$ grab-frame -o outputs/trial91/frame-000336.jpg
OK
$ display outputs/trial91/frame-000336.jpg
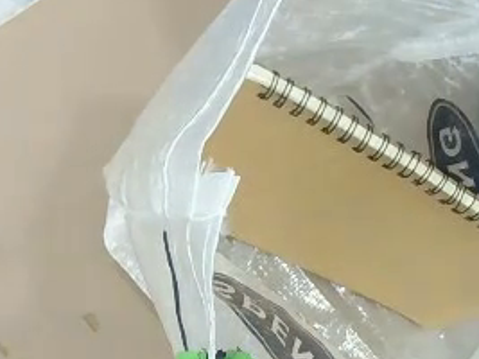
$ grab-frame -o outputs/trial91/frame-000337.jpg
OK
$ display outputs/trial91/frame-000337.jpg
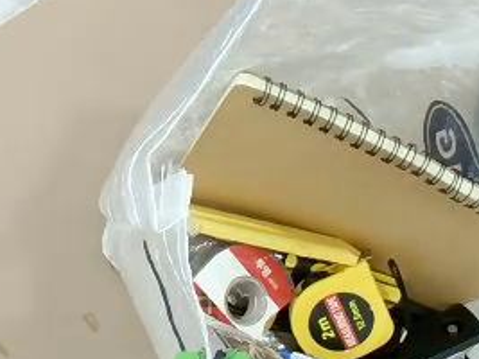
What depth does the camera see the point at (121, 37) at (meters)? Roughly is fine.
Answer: 0.41 m
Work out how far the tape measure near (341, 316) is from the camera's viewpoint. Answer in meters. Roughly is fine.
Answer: 0.34 m
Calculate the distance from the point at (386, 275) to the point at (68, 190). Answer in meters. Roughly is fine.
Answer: 0.20 m
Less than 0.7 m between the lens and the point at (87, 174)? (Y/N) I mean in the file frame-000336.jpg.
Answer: Y
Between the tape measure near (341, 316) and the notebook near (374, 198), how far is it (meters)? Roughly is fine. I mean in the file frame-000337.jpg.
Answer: 0.09 m
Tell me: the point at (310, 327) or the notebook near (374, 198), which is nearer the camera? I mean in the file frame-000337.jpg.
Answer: the notebook near (374, 198)
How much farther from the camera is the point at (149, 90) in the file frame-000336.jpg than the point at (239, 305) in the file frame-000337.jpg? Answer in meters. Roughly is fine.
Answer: 0.06 m
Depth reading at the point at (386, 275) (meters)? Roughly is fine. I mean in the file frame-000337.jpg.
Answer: 0.35 m
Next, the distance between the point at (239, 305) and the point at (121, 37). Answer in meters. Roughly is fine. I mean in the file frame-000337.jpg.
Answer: 0.19 m
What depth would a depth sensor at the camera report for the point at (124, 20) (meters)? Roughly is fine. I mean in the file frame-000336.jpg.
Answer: 0.41 m
